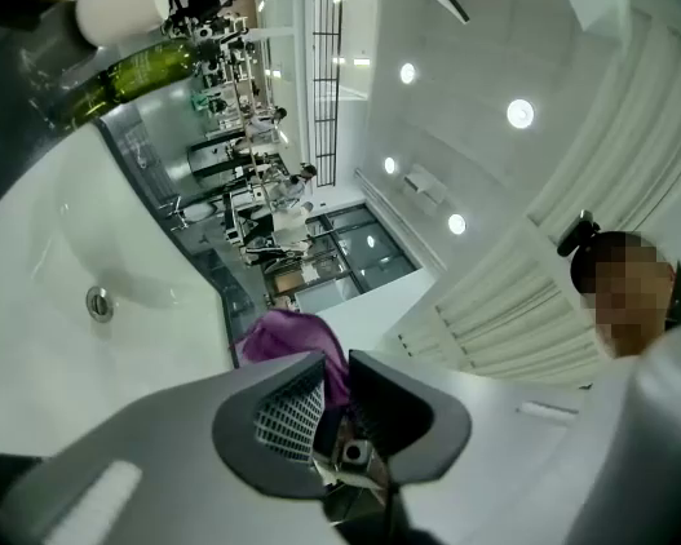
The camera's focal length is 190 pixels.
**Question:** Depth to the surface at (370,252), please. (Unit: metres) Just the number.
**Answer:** 6.01

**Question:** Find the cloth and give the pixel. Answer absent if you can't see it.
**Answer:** (291,336)

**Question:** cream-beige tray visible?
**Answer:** nope

